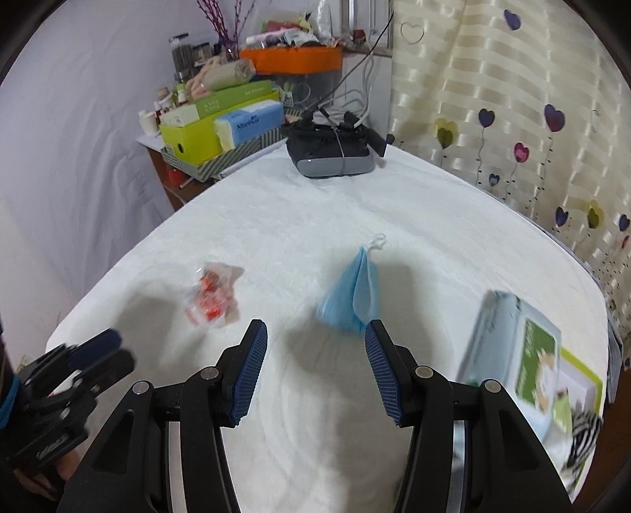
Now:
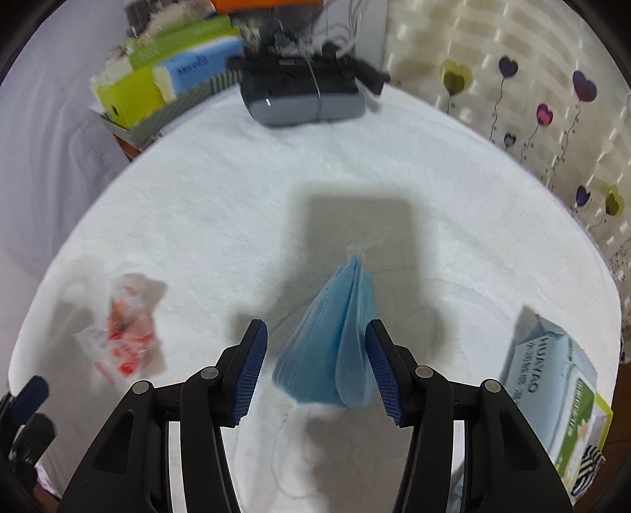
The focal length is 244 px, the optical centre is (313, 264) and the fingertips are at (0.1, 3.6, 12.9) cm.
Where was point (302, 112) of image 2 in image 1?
[332, 168]
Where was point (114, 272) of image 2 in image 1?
[198, 261]
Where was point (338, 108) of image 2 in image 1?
[356, 166]
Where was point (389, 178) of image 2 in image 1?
[388, 211]
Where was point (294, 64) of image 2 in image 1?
[325, 132]
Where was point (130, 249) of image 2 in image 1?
[212, 248]
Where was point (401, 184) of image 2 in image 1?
[396, 216]
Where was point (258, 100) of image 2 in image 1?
[303, 159]
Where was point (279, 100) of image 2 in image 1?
[316, 159]
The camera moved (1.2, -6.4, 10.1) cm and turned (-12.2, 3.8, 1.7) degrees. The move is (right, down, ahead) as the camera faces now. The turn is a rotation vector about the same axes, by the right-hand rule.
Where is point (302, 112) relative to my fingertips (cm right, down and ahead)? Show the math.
Same point in image 1: (332, 168)
Lens distortion: too large to triangulate
Estimated depth ~ 21.4 cm
Right of the camera ~ -1.2 cm
Down from the camera ~ -15.6 cm
From the fingertips = (right, down, depth) - fingertips = (-1.2, -15.6, 21.4) - (0.1, 3.6, 12.9) = (-1.3, -19.2, 8.5) cm
Between the fingers? no
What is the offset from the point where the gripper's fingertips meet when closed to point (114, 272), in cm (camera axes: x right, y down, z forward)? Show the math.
Same point in image 1: (198, 261)
Lens distortion: significant, but it mostly cancels in the depth
Without the rotation = (198, 261) rotated by (12.2, -3.8, -1.7) degrees = (173, 211)
Disparity in y = 211 - 272 = -61 px
Pixels from centre = 211 - 264 = -53 px
Depth = (focal length * move down - pixels from centre * move ahead) / disparity = (244 * (-6.4) - (-53) * 10.1) / (-61) = (-1561.6 - (-535.3)) / (-61) = -1026.3 / (-61) = 16.8 cm
Right of the camera ~ -18.3 cm
Down from the camera ~ 0.7 cm
From the fingertips = (right, down, depth) - fingertips = (-18.3, 0.7, 16.8) - (0.1, 3.6, 12.9) = (-18.4, -2.9, 3.9) cm
Between the fingers? no
